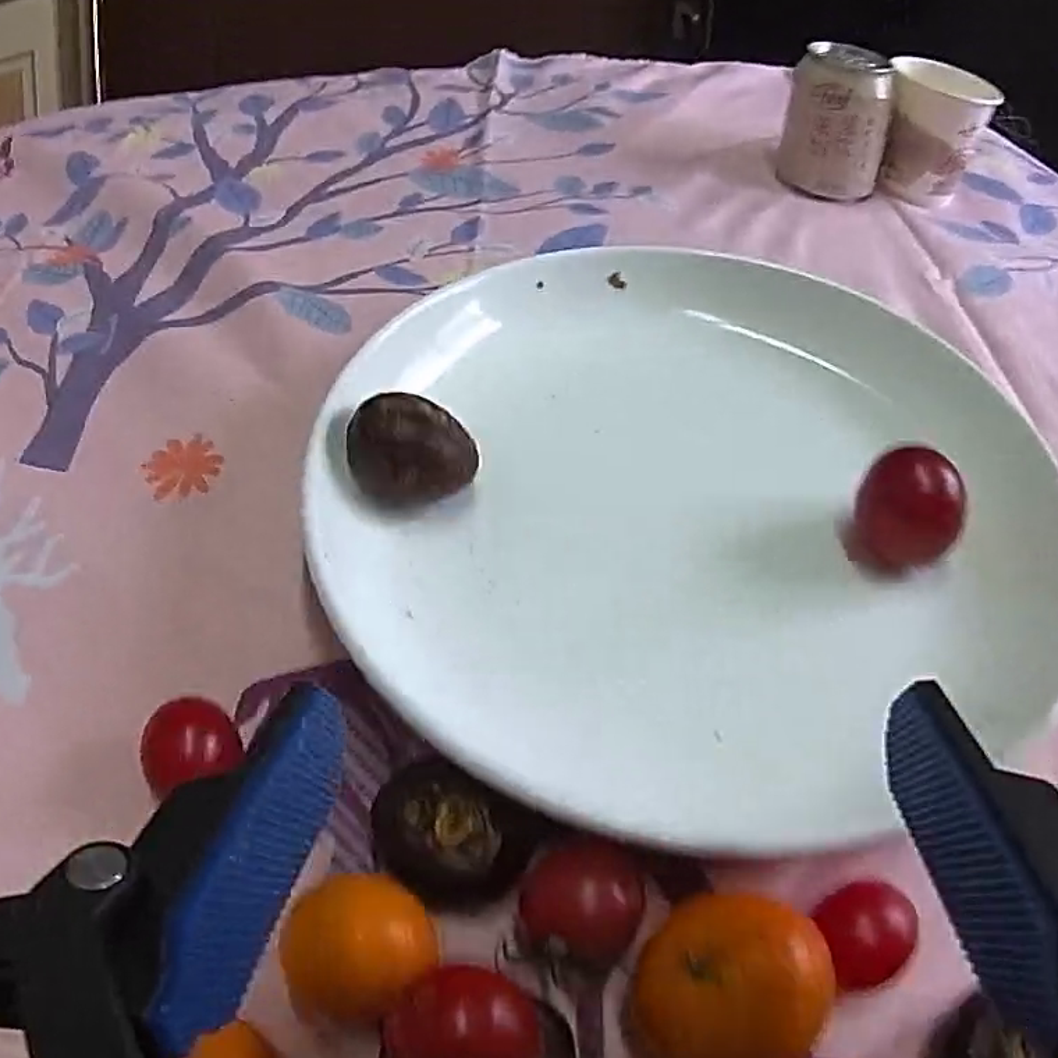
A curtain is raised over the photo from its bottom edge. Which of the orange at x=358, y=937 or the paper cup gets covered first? the orange
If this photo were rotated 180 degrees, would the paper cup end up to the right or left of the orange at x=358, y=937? left
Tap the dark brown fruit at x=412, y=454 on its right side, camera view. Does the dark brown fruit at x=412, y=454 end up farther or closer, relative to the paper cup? farther
